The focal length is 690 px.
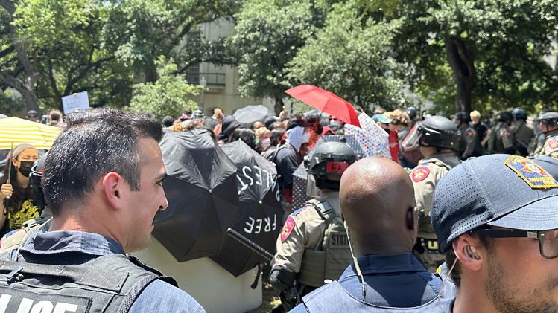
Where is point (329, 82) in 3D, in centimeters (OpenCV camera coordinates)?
(182, -265, 2497)

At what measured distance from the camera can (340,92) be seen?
989 inches

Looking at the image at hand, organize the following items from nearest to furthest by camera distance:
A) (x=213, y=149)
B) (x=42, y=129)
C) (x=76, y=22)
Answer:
(x=213, y=149) → (x=42, y=129) → (x=76, y=22)

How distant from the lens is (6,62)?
3645cm

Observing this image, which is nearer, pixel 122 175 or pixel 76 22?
pixel 122 175

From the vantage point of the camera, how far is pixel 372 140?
22.0 feet

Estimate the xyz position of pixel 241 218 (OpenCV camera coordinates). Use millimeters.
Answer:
(-353, 585, 6484)

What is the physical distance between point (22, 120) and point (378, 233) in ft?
22.0

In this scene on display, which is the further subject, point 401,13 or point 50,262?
point 401,13

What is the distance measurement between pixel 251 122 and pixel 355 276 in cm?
1172

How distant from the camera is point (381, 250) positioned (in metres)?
2.75

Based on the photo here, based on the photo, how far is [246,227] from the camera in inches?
258

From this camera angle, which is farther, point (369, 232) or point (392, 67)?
point (392, 67)

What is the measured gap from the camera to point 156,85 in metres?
30.3

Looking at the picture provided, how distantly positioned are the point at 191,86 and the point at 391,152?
903 inches

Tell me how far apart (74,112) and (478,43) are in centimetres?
2277

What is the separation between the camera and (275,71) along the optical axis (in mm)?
31139

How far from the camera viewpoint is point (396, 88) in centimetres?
2551

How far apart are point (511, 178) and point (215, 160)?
4.72 metres

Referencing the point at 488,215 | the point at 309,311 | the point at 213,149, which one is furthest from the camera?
the point at 213,149

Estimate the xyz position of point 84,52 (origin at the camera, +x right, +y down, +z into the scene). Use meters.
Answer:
(-9.83, -5.27, 34.56)

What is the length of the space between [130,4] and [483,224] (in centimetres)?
3266

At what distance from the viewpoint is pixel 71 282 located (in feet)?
5.70
